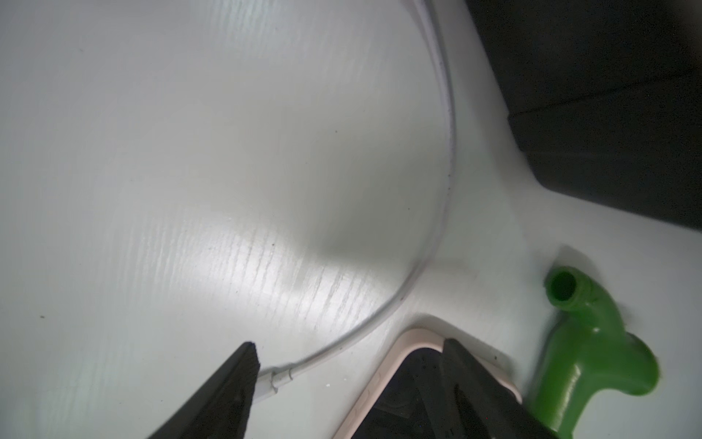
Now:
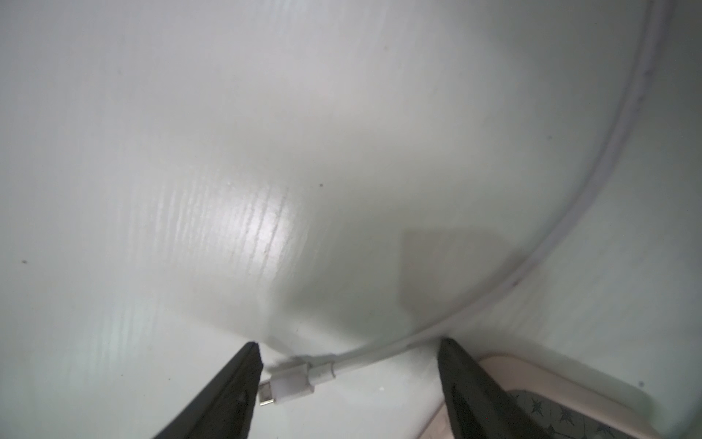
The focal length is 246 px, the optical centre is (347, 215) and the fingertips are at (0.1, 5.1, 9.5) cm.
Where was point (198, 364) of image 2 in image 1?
[186, 384]
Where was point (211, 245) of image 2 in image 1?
[196, 291]
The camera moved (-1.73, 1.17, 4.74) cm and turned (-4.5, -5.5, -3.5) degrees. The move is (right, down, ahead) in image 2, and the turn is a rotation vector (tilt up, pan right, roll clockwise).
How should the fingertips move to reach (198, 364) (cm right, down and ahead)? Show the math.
Match in image 1: (186, 384)
Lens distortion: small, but non-square pixels can throw off triangulation
Depth ≈ 11.0 cm
Right of the camera ≈ -6.7 cm
Down from the camera ≈ 6.2 cm
Offset = (right, down, depth) - fingertips = (-6.7, 6.2, 11.0) - (0.1, 5.1, 9.5) = (-6.8, 1.1, 1.5) cm
Is that point where the fingertips would close? no
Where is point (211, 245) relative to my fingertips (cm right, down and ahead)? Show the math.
Match in image 1: (196, 291)
Lens distortion: small
Corrected for the turn = (196, 291) rotated by (4.5, 5.5, 3.5) degrees = (226, 259)
Disparity in x = 226 - 211 = 15 px
Pixels from centre = 226 - 347 = -121 px
Depth = (focal length × move right - pixels from centre × move ahead) / disparity = (246 × (-1.73) - (-121) × 4.74) / 15 = (-425.58 - (-573.54)) / 15 = 147.96 / 15 = 9.9 cm
Right of the camera = (x - centre x) × depth / focal length = (211 - 347) × 9.9 / 246 = -5.5 cm
Down from the camera = (y - centre y) × depth / focal length = (245 - 215) × 9.9 / 246 = 1.2 cm
Offset = (right, down, depth) - fingertips = (-5.5, 1.2, 9.9) - (0.1, 5.1, 9.5) = (-5.6, -3.9, 0.4) cm
Is that point where the fingertips would close? no
